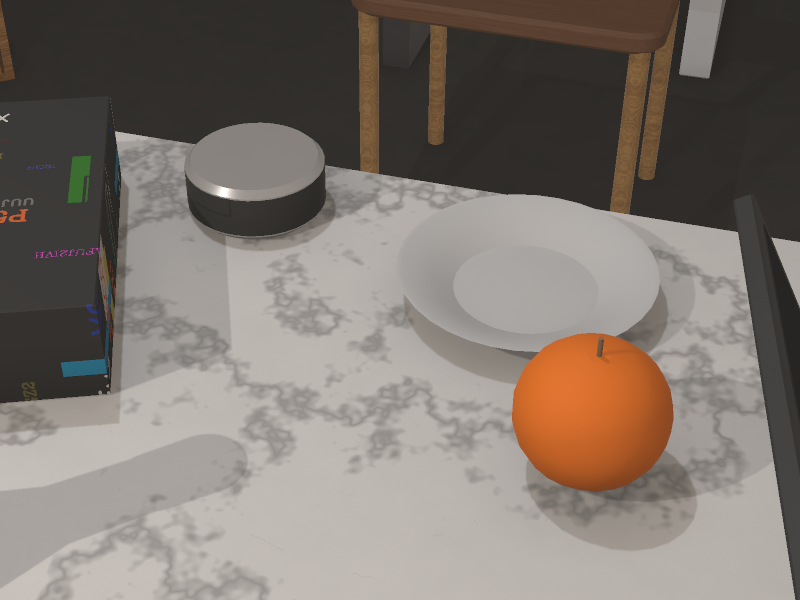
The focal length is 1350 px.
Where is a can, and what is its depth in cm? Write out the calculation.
Location: (255, 180)
Edge pixels: (186, 181), (324, 181)
Span in the image = 324 − 186 = 138 px
Actual span ≈ 8.2 cm
Depth = focal length × actual span / span in the image = 1350 × 8.2 / 138 = 80.2 cm
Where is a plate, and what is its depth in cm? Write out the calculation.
Location: (526, 271)
Edge pixels: (396, 266), (659, 280)
Span in the image = √((659 − 396)² + (280 − 266)²) = 263 px
Actual span ≈ 14.6 cm
Depth = focal length × actual span / span in the image = 1350 × 14.6 / 263 = 74.9 cm
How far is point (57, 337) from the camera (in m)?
0.670
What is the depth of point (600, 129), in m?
2.464
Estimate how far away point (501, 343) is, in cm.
70.5
